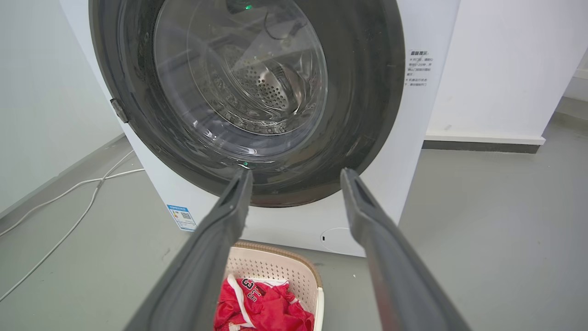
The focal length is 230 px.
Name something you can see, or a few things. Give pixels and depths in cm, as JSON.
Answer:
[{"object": "basket", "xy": [271, 269], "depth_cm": 52.9}]

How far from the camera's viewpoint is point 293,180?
437 mm

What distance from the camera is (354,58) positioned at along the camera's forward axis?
0.955ft

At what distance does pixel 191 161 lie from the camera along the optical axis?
0.481 meters

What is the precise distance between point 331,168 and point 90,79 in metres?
1.283

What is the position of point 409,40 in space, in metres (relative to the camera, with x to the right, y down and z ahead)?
(0.154, -0.159, 0.290)

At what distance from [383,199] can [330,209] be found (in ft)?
0.384

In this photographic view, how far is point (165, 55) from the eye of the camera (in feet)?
1.288

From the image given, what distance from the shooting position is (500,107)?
855 millimetres

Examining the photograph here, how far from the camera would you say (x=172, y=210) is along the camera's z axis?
26.00 inches

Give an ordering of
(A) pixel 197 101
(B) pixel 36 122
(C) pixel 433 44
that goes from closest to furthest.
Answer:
(C) pixel 433 44 → (A) pixel 197 101 → (B) pixel 36 122

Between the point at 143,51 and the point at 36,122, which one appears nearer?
the point at 143,51

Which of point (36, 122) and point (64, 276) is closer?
point (64, 276)

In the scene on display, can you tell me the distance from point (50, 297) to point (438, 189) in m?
1.261

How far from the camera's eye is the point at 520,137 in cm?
89.9

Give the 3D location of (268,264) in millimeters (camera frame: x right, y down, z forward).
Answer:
(-54, 234, 524)

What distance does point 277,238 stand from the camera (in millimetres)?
627

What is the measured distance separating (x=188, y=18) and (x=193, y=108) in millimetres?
159
